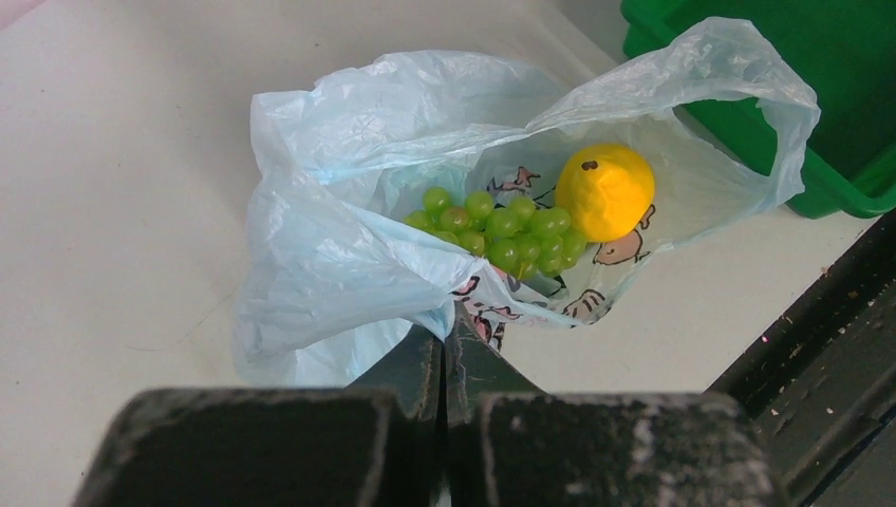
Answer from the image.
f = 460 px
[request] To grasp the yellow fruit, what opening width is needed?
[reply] The yellow fruit: about 0.069 metres.
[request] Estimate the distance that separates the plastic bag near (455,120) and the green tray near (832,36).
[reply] Approximately 0.395 metres.
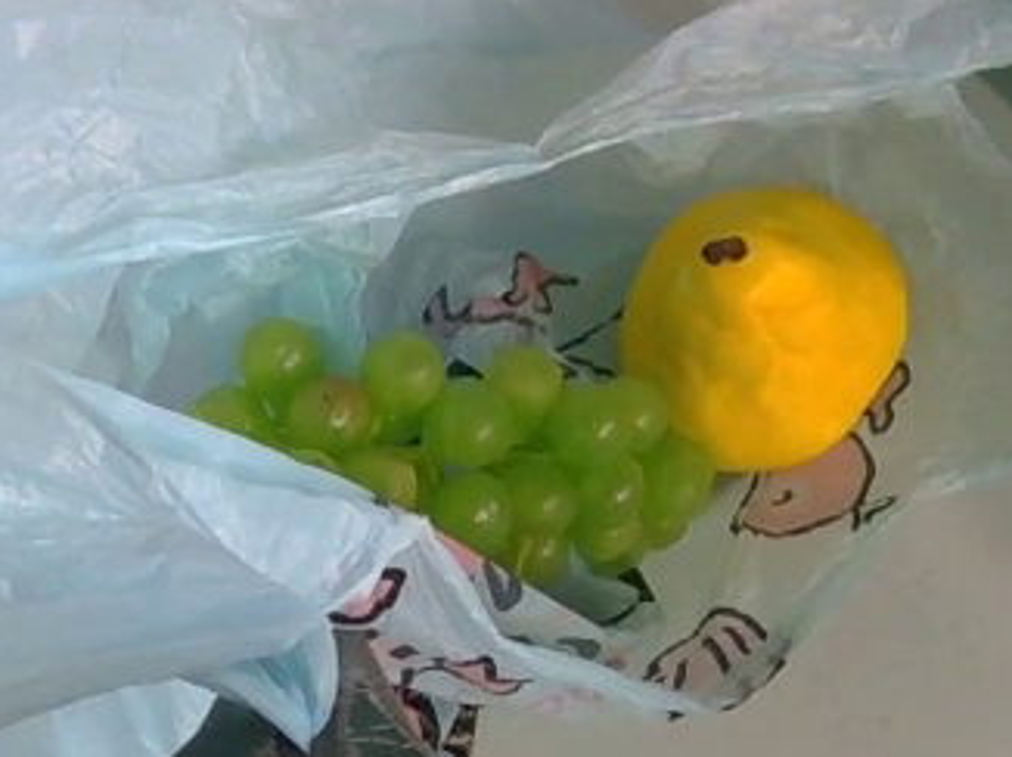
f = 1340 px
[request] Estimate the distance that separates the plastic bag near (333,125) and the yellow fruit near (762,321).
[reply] Approximately 0.115 metres.
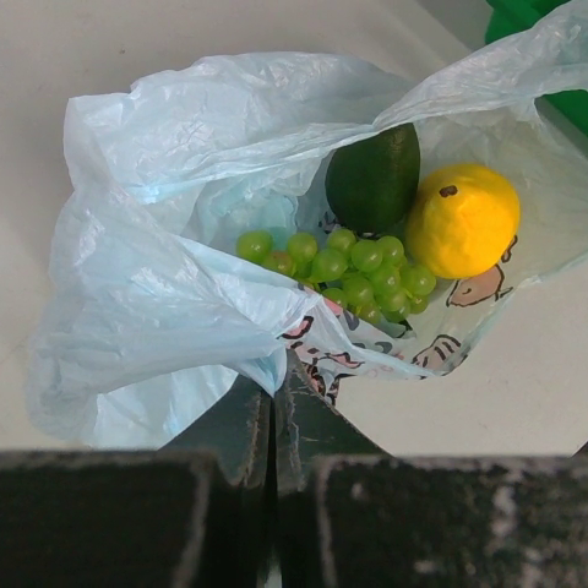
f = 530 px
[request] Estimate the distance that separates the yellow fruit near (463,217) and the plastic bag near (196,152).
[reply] Approximately 0.162 metres.
